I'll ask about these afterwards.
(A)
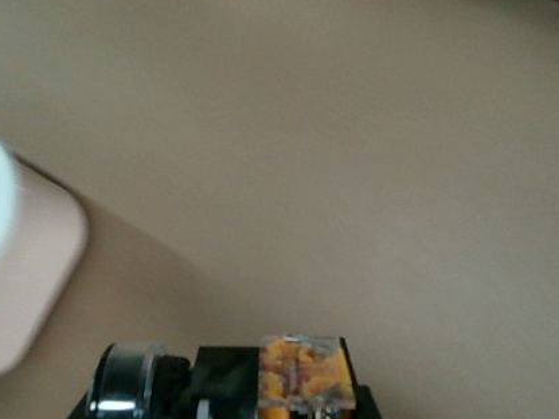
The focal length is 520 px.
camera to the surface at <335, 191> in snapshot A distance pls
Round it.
19 inches

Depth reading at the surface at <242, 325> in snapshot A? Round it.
18 inches

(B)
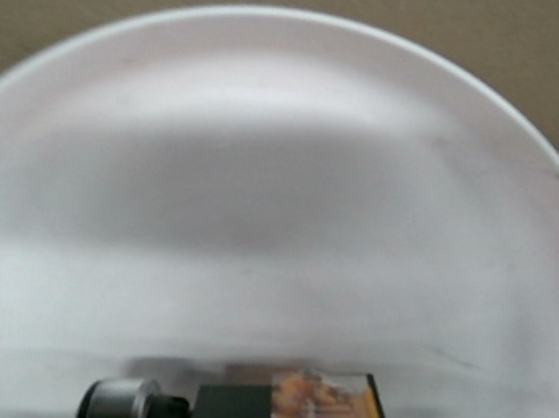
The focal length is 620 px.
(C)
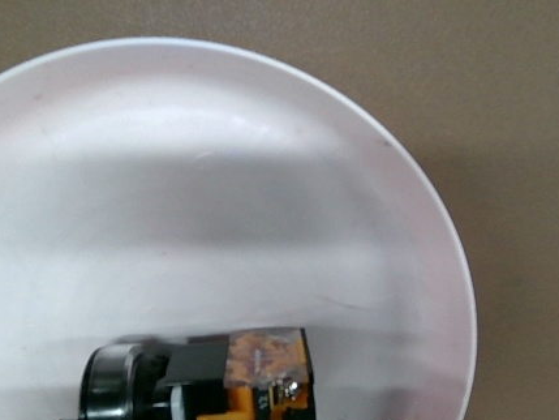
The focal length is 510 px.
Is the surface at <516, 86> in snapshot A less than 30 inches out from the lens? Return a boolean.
True

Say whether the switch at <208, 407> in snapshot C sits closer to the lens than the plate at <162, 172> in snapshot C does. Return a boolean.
True

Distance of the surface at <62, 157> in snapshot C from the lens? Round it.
6 inches

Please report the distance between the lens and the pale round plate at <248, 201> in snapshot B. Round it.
6 inches

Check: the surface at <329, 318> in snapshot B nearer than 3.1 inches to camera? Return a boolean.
False

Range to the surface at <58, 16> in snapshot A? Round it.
23 inches

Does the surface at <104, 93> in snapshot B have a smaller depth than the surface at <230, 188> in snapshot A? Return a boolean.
True

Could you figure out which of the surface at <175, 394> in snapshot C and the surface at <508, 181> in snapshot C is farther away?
The surface at <508, 181> in snapshot C

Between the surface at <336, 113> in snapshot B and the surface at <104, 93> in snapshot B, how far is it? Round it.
2 inches

